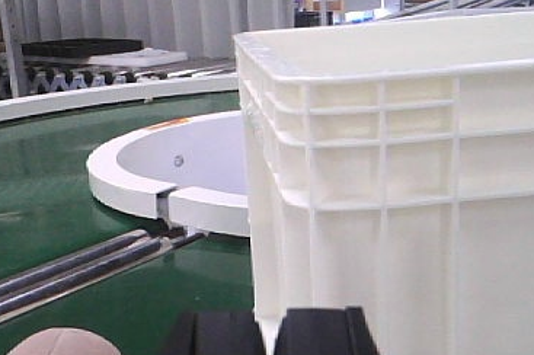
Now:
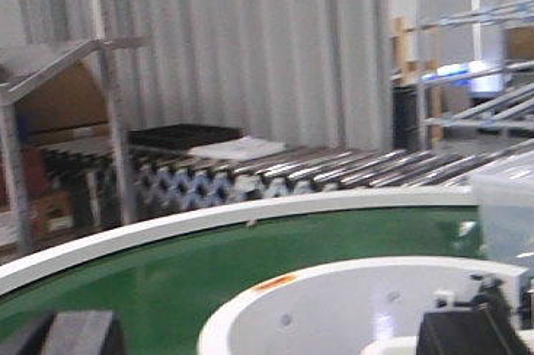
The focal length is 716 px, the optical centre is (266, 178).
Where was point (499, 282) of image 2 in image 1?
hidden
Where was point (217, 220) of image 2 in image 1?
[112, 96]
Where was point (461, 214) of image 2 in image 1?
hidden
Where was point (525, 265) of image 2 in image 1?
hidden
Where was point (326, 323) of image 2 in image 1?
[219, 168]
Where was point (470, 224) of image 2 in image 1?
hidden
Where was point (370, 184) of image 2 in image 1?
hidden
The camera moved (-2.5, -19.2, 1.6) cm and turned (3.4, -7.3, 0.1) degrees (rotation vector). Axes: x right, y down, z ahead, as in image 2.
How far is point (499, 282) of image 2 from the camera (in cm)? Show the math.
Match in image 1: hidden, so can't triangulate
Estimated depth ≈ 116.4 cm
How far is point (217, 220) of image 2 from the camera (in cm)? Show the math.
Match in image 1: (112, 96)
Lens distortion: small
Without the rotation = (112, 96) rotated by (-3.4, 7.3, -0.1) degrees = (206, 140)
Parallax in y = 140 - 220 = -80 px
Pixels from centre = 140 - 178 = -38 px
Depth = (focal length × move down - pixels from centre × move ahead) / parallax = (716 × (-19.2) - (-38) × 1.6) / (-80) = (-13747.2 - (-60.8)) / (-80) = -13686.4 / (-80) = 171.1 cm
